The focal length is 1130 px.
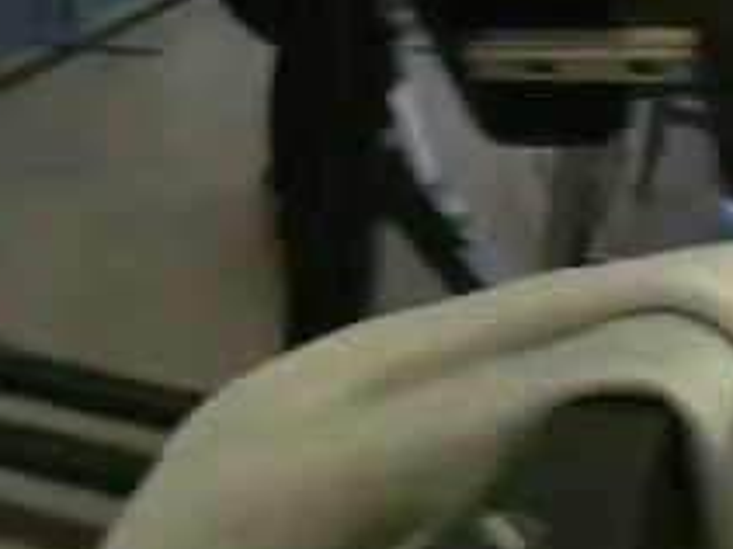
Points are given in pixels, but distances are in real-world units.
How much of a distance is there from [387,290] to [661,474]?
46.9 cm

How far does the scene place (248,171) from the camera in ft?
9.516

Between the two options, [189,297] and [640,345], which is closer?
[640,345]

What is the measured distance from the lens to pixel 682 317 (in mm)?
95

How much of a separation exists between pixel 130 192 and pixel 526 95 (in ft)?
8.584

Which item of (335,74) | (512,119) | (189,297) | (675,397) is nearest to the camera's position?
(675,397)

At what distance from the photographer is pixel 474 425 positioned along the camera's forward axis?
9.7 cm

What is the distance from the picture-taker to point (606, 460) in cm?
7.9

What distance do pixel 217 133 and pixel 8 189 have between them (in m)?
0.533

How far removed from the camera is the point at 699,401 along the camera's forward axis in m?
0.088

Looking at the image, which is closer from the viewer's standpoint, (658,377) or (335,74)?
(658,377)

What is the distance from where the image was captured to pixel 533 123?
0.760 ft

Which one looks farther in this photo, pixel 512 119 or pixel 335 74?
pixel 335 74

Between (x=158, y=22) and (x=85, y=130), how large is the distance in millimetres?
864

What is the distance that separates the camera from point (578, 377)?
3.70 inches

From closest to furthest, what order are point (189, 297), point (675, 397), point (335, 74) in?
point (675, 397) → point (335, 74) → point (189, 297)

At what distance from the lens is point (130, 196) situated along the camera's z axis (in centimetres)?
276.4

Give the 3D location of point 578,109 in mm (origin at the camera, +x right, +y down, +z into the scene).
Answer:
(43, -34, 227)

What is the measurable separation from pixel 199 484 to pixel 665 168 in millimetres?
2725

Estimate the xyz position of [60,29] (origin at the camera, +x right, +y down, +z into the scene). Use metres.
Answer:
(-0.847, -0.711, 3.532)

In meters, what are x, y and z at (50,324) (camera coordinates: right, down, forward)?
(-0.558, 0.089, 2.299)

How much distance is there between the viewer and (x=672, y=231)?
95.25 inches

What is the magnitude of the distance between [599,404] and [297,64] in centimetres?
42.2
